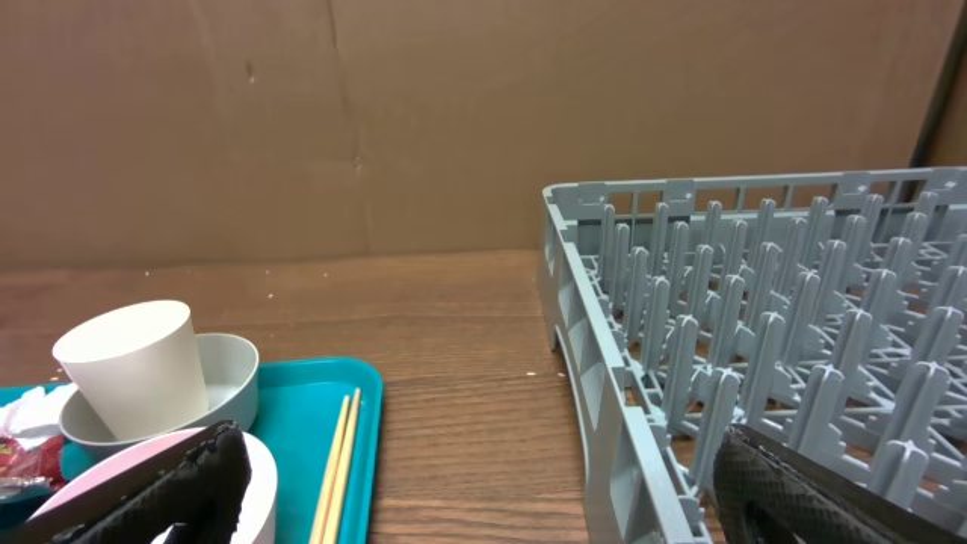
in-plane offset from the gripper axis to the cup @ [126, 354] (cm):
left by 21.4, then down by 9.7
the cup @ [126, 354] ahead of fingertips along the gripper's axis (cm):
17.2
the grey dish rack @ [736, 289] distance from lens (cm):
34.2
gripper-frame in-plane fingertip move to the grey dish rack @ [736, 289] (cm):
right by 17.9, then down by 8.3
